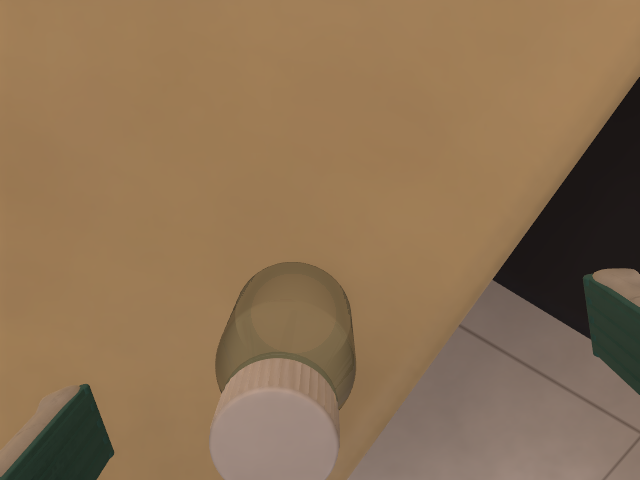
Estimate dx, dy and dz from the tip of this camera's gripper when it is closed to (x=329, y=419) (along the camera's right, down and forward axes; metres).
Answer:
(-0.003, 0.006, -0.030)

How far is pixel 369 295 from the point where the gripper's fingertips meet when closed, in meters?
0.056

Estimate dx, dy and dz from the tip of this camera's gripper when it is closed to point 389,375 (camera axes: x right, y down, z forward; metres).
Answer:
(0.023, 0.017, 0.060)

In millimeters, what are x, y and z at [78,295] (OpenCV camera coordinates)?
(-92, 21, 221)

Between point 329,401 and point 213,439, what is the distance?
1.16 inches

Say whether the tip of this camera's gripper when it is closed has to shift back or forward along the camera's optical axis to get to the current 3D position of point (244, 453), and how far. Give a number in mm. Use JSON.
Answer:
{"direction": "back", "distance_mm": 28}

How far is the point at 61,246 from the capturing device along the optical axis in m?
0.216

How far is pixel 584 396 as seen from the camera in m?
1.049

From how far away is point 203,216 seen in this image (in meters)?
0.213

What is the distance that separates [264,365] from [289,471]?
0.026m

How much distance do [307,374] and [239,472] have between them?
0.094 feet

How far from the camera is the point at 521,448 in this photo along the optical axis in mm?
1078

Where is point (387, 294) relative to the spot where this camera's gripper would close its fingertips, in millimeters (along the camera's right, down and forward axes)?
(21, -16, 51)

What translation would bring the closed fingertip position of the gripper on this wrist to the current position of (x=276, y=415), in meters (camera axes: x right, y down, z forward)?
(-0.015, 0.005, -0.031)

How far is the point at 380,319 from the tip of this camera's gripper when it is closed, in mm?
57

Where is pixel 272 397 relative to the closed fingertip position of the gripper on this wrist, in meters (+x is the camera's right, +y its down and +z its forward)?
(-0.016, 0.000, -0.032)

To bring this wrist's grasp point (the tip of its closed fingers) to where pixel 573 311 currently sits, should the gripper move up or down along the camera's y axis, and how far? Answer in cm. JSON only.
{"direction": "down", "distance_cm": 2.7}

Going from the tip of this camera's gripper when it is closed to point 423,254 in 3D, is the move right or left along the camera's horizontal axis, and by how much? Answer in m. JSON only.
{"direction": "right", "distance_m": 0.034}

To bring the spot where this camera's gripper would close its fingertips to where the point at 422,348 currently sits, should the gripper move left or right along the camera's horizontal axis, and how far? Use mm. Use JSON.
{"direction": "right", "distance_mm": 35}

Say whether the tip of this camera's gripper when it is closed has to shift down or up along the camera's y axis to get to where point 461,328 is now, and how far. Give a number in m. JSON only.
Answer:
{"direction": "down", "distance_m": 0.119}
